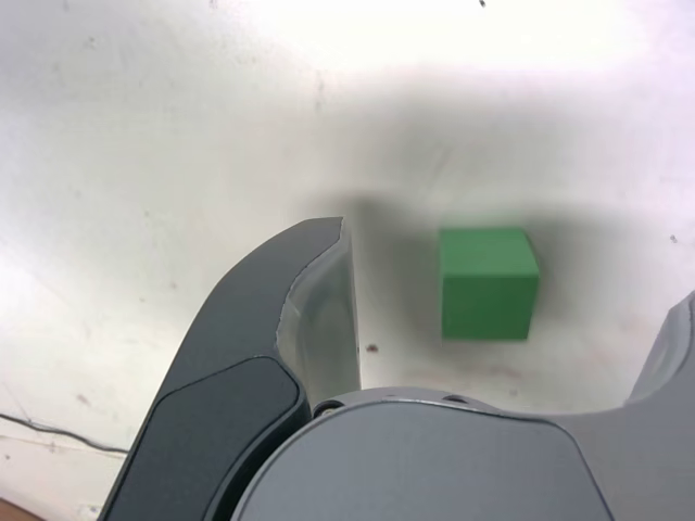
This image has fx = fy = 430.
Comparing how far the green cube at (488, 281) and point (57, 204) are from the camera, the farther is point (57, 204).
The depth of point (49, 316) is 0.295 meters.
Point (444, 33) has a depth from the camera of 0.163 meters.
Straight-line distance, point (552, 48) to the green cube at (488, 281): 0.094 meters.
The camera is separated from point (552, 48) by 0.161 meters.
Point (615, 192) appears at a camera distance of 0.190 meters.
